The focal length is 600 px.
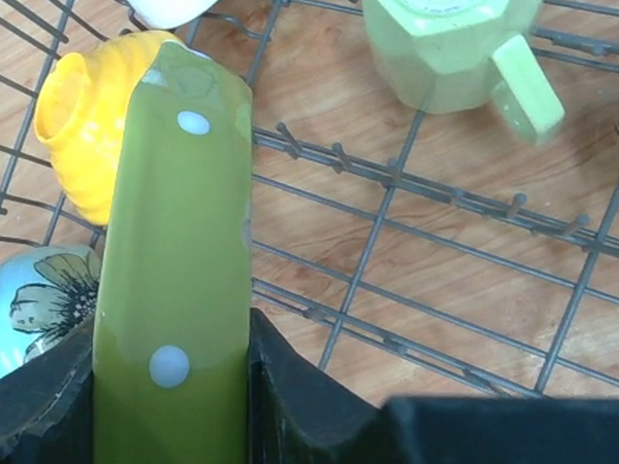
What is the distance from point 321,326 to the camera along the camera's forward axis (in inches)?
15.53

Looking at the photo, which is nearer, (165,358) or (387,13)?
(165,358)

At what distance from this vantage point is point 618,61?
381 millimetres

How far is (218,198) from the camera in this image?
4.45 inches

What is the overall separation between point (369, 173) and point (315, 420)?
1.075ft

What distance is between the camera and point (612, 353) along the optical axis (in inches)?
14.29

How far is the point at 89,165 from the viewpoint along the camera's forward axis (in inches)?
12.74

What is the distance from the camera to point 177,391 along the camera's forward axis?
96mm

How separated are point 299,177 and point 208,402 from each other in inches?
12.47

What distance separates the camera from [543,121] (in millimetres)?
292

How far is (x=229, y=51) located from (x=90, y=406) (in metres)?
0.369

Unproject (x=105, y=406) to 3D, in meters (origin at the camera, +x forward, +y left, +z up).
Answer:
(0.093, 0.033, -0.029)

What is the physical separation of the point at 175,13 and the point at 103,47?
0.047 meters

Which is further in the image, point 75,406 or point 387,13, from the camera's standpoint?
point 387,13

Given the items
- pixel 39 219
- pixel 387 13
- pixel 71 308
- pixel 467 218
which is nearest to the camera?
pixel 387 13

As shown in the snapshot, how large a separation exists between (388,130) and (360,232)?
6.8cm

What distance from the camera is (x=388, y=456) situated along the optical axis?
3.9cm

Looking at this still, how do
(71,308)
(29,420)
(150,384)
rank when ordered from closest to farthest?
(29,420) → (150,384) → (71,308)

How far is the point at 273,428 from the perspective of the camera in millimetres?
84

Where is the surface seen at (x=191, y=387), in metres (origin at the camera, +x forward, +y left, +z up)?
(0.097, 0.020, -0.026)

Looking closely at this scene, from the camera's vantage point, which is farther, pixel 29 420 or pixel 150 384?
pixel 150 384

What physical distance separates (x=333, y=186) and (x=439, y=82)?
0.126 m

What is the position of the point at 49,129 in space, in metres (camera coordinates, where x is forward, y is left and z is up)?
(0.332, 0.153, 0.061)
